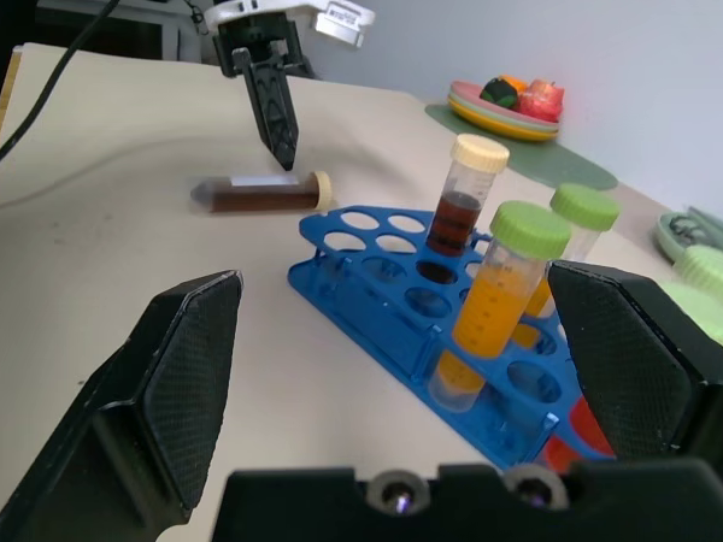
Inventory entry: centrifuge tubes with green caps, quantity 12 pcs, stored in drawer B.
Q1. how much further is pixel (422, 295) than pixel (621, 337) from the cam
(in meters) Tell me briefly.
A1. About 0.206 m further away.

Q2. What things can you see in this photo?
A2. There are capped tubes of orange and dark brown liquid, a blue rack, stacked plates with fruit-like items on top, a green mat, a robot arm and black gripper fingers on a pale table.

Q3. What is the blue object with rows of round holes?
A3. A test tube rack

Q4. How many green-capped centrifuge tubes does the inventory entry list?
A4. The inventory entry lists 12 pcs of green-capped centrifuge tubes.

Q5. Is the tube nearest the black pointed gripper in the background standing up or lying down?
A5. Lying down

